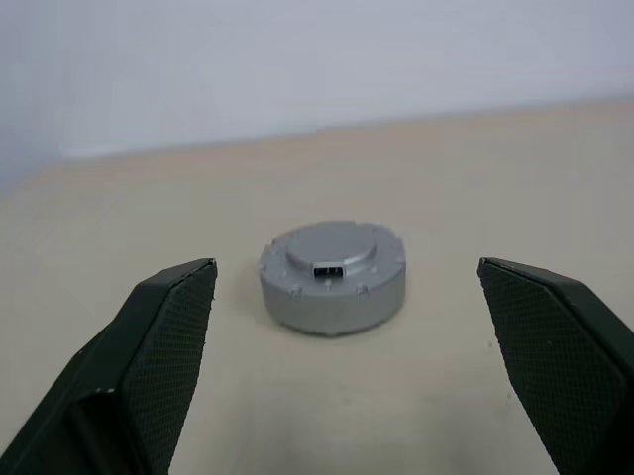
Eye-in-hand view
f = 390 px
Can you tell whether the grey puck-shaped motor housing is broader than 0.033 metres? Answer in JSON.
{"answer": true}
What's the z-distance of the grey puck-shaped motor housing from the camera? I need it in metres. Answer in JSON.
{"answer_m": 0.204}
